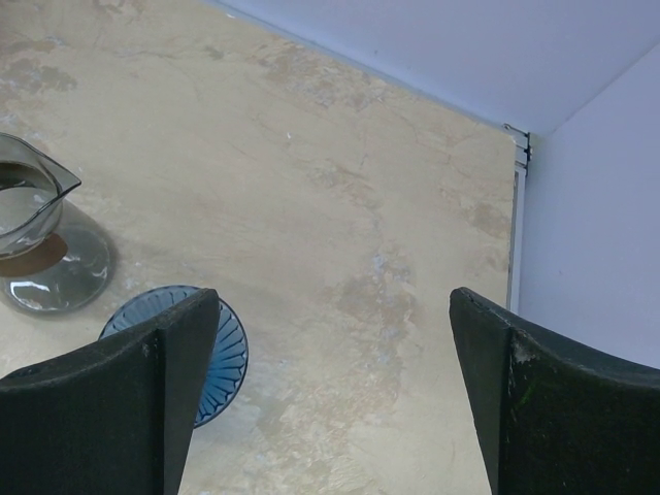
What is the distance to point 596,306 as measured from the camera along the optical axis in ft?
1.259

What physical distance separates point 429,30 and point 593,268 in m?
0.336

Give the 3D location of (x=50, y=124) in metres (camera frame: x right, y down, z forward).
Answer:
(-0.274, -0.123, 0.381)

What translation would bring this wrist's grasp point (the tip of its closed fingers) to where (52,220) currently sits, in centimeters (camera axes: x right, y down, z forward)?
(-17.0, -3.5, 9.0)

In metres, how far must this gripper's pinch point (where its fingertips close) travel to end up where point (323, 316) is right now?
0.238

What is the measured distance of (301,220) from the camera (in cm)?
41.6

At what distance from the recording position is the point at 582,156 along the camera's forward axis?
1.602 feet

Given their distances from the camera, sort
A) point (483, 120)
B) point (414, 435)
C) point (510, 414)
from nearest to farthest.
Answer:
1. point (510, 414)
2. point (414, 435)
3. point (483, 120)

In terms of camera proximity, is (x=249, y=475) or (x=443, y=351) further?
(x=443, y=351)

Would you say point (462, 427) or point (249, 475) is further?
point (462, 427)

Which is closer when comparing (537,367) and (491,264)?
(537,367)

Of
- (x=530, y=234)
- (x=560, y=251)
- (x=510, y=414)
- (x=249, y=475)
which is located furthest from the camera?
(x=530, y=234)

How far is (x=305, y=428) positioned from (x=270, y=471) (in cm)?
4.3

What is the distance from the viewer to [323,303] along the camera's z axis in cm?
38.8

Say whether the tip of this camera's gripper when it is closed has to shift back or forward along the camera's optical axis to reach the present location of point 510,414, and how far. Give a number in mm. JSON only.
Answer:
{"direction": "back", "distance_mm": 51}

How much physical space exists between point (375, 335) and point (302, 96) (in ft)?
0.953

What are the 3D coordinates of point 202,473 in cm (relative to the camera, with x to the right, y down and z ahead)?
(-10.3, 17.0, 30.9)

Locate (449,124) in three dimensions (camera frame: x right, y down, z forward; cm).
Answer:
(14.7, -16.9, 53.0)

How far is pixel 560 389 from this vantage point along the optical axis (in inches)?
3.01

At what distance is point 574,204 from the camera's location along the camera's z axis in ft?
1.524

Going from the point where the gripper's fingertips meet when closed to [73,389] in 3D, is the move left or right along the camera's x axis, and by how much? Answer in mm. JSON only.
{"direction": "left", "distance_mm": 44}

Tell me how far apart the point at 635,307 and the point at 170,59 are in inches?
20.72

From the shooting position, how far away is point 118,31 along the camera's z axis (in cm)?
44.4

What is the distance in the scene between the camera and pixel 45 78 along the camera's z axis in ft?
1.306

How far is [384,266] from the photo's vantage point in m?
0.422

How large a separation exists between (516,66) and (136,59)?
451 millimetres

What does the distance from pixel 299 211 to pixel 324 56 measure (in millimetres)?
231
